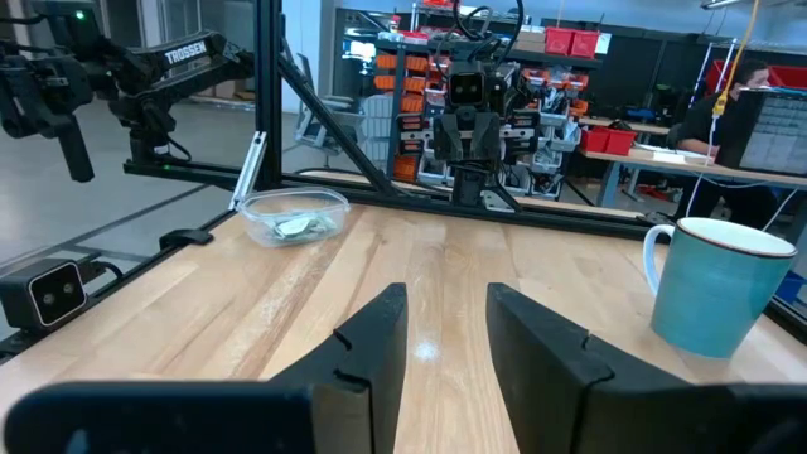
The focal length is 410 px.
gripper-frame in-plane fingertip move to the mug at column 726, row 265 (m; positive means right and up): [0.28, -0.10]
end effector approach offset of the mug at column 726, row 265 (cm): 23
